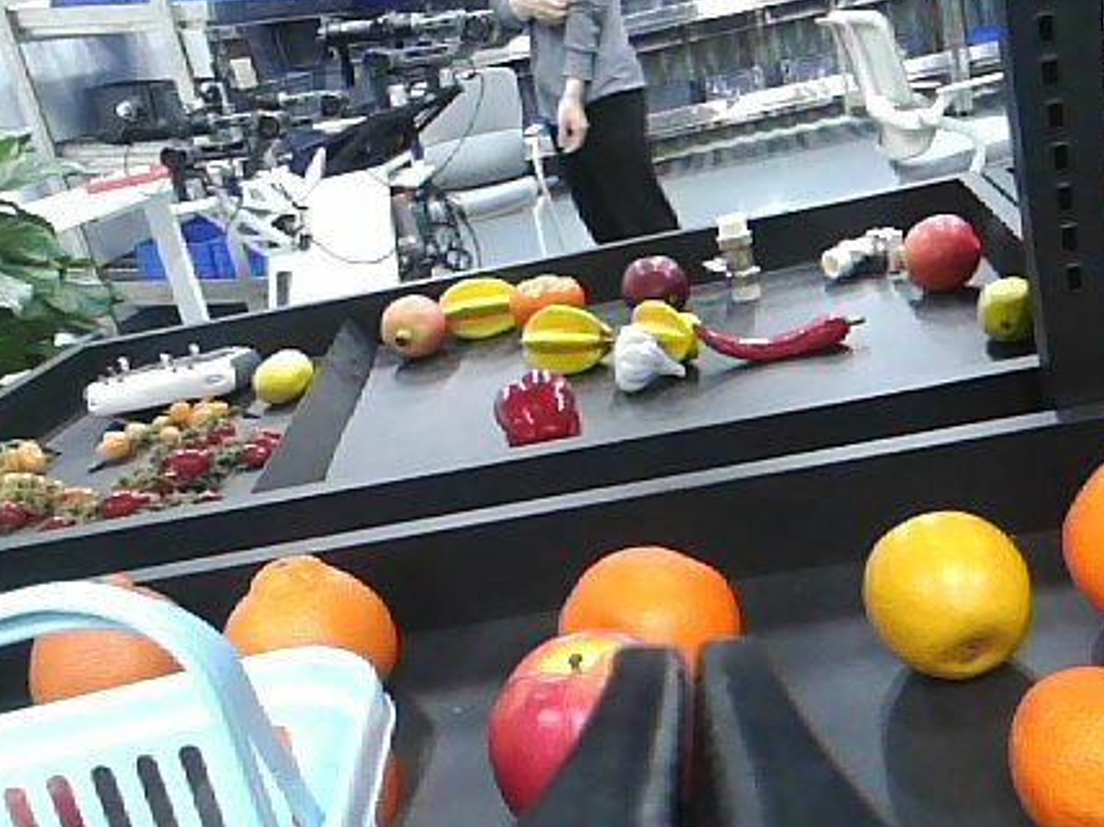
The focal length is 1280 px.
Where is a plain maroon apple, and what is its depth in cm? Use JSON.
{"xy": [549, 691], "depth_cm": 58.8}
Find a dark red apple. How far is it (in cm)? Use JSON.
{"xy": [652, 275], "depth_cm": 145.6}
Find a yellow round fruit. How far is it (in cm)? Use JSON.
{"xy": [947, 575], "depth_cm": 63.9}
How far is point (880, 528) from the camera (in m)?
0.818
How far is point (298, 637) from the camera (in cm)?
72.9
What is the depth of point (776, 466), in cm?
81.3
